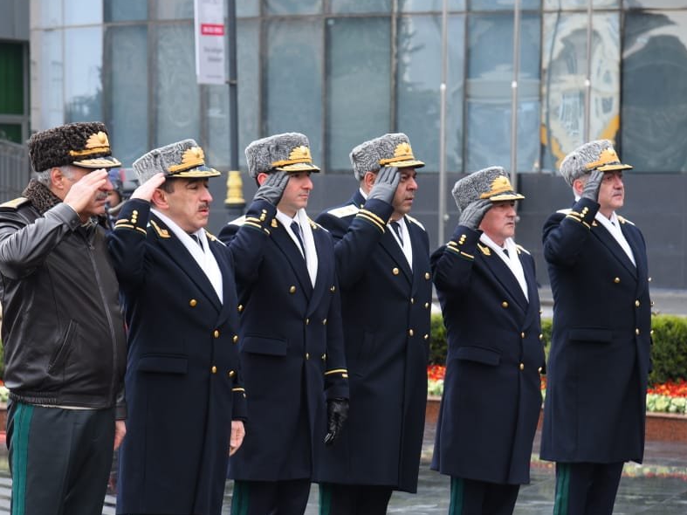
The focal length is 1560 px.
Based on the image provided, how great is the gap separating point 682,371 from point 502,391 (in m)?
5.80

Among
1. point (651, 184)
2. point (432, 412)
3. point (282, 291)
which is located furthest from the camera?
point (651, 184)

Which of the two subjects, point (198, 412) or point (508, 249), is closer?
point (198, 412)

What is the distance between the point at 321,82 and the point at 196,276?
81.8ft

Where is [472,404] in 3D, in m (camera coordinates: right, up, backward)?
(0.64, -0.73, -7.74)

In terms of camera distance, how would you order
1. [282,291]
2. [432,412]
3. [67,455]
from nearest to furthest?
[67,455] → [282,291] → [432,412]

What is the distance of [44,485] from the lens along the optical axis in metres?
5.72

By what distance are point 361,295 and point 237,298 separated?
852 mm

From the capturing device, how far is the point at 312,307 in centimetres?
719

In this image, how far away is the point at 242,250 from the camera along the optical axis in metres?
7.04

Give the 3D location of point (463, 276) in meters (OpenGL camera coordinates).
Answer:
(0.58, -0.09, -7.61)

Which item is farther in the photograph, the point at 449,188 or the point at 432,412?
the point at 449,188

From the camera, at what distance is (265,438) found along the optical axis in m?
7.10

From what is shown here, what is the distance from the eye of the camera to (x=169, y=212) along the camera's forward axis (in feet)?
21.5

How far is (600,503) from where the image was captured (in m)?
7.94

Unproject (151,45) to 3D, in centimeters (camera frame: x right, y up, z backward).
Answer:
(-402, 443, -3263)

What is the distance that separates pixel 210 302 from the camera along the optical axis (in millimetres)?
6449

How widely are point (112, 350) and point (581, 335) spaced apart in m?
3.09

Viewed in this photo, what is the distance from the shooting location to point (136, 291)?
21.1ft

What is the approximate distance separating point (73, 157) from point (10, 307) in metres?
0.61

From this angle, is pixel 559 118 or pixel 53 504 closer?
pixel 53 504

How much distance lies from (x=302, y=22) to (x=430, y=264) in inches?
942

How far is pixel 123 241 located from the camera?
6.20 meters
